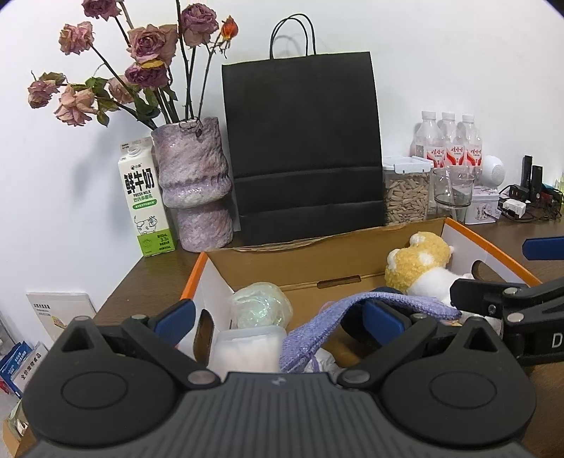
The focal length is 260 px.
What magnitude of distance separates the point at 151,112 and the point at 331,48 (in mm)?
376

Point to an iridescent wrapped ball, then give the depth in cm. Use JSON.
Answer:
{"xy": [261, 308], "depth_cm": 22.9}

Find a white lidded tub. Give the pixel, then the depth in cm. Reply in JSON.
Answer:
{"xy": [246, 348], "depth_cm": 20.0}

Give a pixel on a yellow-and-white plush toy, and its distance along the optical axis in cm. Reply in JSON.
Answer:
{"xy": [419, 267], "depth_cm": 25.0}

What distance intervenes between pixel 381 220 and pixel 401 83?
0.315 meters

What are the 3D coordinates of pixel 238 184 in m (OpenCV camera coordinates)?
(-0.069, -0.087, 0.435)

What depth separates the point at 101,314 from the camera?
32.3 cm

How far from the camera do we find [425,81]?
17.88 inches

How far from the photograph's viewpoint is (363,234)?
0.315 m

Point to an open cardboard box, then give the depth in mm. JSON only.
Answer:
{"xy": [282, 260], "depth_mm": 323}

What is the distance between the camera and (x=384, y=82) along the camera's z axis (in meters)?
0.463

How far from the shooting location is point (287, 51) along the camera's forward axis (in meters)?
0.440

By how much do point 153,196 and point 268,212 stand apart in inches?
8.88

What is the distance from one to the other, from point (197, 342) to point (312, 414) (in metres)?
0.185

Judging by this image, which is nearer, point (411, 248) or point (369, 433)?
point (369, 433)

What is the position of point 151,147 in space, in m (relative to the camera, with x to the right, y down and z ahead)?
(-0.245, -0.169, 0.440)

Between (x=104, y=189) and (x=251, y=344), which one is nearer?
(x=251, y=344)

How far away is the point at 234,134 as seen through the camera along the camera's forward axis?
0.406 meters

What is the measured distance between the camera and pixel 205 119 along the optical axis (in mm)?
403

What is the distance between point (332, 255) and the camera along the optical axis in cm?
32.5

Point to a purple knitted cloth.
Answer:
(321, 328)

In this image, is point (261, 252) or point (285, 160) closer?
point (261, 252)
